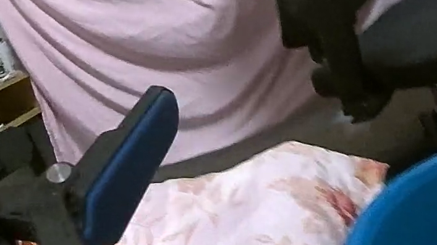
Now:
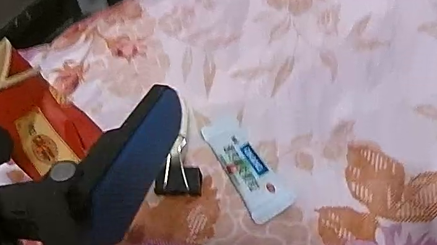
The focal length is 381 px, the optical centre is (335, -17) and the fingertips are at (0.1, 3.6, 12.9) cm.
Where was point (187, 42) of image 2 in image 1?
[136, 225]
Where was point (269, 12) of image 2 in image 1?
[181, 196]
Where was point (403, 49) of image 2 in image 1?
[255, 202]
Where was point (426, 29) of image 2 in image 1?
[272, 186]
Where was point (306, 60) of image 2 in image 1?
[203, 222]
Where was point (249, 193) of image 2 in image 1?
out of view
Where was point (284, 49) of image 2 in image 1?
[190, 218]
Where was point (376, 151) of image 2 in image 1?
out of view
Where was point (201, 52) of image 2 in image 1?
[144, 229]
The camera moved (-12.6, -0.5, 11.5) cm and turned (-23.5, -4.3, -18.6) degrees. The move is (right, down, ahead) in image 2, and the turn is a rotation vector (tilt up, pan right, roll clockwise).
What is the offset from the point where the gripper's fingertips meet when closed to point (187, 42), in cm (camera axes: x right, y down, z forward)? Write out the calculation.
In image 1: (136, 225)
Lens distortion: too large to triangulate
Estimated depth ≈ 27.0 cm
Right of the camera ≈ -11.1 cm
Down from the camera ≈ 4.5 cm
Offset = (right, down, depth) − fingertips = (-11.1, 4.5, 27.0) − (0.1, 3.6, 12.9) = (-11.2, 0.9, 14.1) cm
Would the fingertips close on that exact spot? no
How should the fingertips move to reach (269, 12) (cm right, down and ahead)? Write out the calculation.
In image 1: (181, 196)
Lens distortion: too large to triangulate
Estimated depth ≈ 28.0 cm
Right of the camera = (x − centre x) × depth / focal length = (269 − 335) × 28.0 / 381 = -4.9 cm
Down from the camera = (y − centre y) × depth / focal length = (12 − (-17)) × 28.0 / 381 = 2.1 cm
Offset = (right, down, depth) − fingertips = (-4.9, 2.1, 28.0) − (0.1, 3.6, 12.9) = (-5.0, -1.5, 15.1) cm
Would the fingertips close on that exact spot? no
